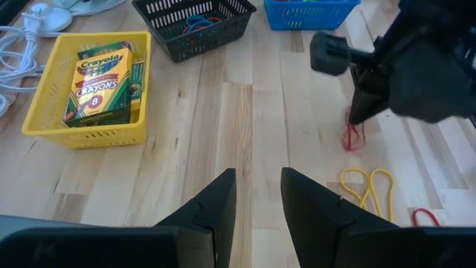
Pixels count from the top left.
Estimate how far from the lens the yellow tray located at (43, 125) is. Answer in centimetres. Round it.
25cm

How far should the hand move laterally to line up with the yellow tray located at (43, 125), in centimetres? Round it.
Left: 22cm

